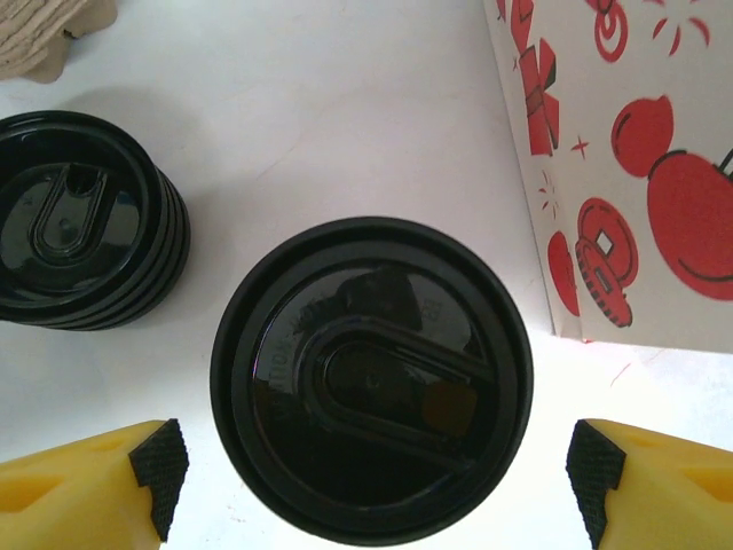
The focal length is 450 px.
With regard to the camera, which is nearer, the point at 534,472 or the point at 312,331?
the point at 312,331

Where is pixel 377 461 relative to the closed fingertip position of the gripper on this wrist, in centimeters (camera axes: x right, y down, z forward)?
(0.1, 1.1, 1.6)

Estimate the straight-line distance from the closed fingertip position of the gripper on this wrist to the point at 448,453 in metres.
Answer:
0.026

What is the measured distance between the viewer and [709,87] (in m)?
0.103

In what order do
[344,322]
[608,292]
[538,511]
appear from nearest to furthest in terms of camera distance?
1. [344,322]
2. [608,292]
3. [538,511]

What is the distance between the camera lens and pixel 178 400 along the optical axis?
22.8cm

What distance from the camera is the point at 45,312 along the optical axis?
170mm

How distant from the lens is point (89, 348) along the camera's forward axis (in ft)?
0.754

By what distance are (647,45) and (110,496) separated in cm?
15.6

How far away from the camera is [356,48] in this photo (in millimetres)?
247

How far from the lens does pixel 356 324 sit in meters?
0.113

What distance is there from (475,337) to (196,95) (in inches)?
8.26

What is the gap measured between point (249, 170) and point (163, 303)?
0.083 metres

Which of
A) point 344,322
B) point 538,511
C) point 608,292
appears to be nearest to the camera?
point 344,322

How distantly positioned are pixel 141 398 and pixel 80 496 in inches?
7.21

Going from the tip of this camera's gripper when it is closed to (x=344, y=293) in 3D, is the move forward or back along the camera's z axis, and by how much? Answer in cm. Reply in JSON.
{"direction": "forward", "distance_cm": 2.2}

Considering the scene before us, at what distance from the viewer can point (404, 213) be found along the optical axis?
0.238 metres

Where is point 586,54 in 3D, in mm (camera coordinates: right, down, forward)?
(72, -72, 146)

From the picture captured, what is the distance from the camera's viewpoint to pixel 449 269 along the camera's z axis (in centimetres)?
11.9

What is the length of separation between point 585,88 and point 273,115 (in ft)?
0.513

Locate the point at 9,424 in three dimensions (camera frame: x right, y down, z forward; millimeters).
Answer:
(-181, 76, 226)

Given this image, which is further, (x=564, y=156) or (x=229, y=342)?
(x=564, y=156)

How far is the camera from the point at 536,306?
235 millimetres

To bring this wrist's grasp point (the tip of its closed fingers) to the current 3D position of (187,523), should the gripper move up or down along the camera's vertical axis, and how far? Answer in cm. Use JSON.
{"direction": "down", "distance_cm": 8.9}

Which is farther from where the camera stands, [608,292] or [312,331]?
[608,292]

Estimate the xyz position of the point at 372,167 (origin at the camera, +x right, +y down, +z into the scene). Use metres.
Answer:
(0.003, -0.057, 0.240)
